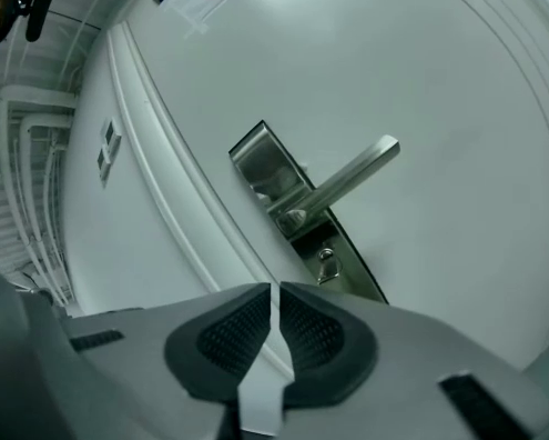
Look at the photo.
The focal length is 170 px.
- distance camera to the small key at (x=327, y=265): 21.5 cm
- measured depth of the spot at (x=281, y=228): 16.6 cm
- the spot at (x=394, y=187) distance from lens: 17.3 cm
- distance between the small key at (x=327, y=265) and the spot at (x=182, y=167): 28.2 cm
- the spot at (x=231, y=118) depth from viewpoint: 21.6 cm
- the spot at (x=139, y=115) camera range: 26.1 cm
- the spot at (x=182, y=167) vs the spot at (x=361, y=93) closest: the spot at (x=361, y=93)
